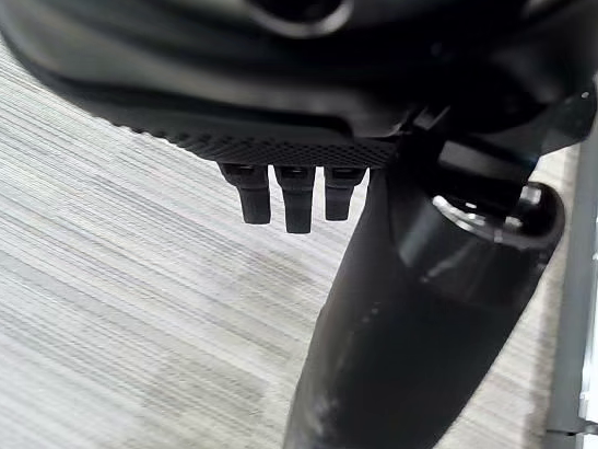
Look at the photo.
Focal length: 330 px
<question>checking depth order, pixel [177, 441] or pixel [74, 82] nearer the camera?</question>
<answer>pixel [74, 82]</answer>
<question>Which is farther out, pixel [385, 251] or pixel [69, 447]?</question>
<answer>pixel [69, 447]</answer>
<question>distance camera pixel [528, 375]
I need it in metres. Leave out the unit.</question>
<answer>0.587</answer>
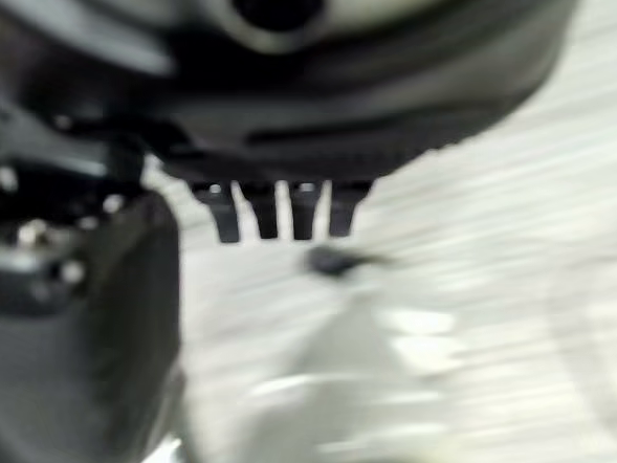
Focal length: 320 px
<question>checking depth order, pixel [257, 351] or pixel [338, 176] nearer the camera?</question>
<answer>pixel [338, 176]</answer>
<question>Which is farther out, pixel [449, 172] or pixel [438, 127]?</question>
<answer>pixel [449, 172]</answer>
<question>distance camera pixel [128, 310]
I need it in metres. Leave out the unit.</question>
<answer>0.083</answer>
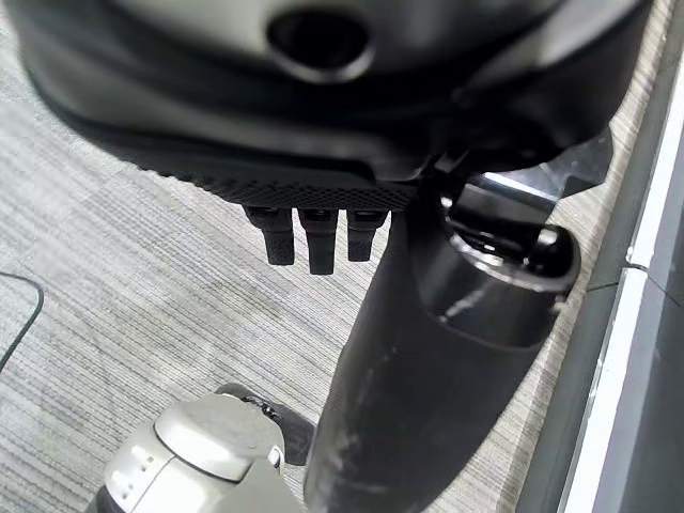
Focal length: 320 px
<question>checking depth order, pixel [309, 157] or pixel [267, 206] nearer the camera?</question>
<answer>pixel [309, 157]</answer>
<question>Which is farther out, pixel [114, 364] or pixel [367, 189]?</question>
<answer>pixel [114, 364]</answer>
<question>distance camera pixel [514, 345]
I need it in metres. Leave out the unit.</question>
<answer>0.073</answer>
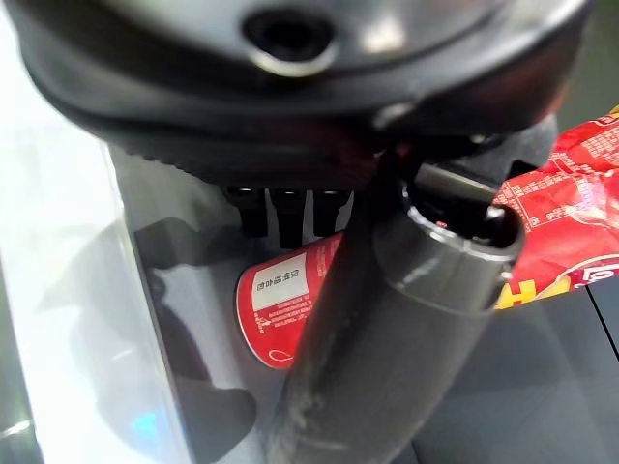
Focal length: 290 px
<question>checking depth order, pixel [460, 253] or pixel [262, 276] nearer the camera?</question>
<answer>pixel [460, 253]</answer>
<question>Which is farther out, pixel [400, 41] or pixel [415, 384]?</question>
<answer>pixel [415, 384]</answer>
<question>distance camera pixel [27, 134]
I need it in metres. Leave out the unit.</question>
<answer>0.120</answer>
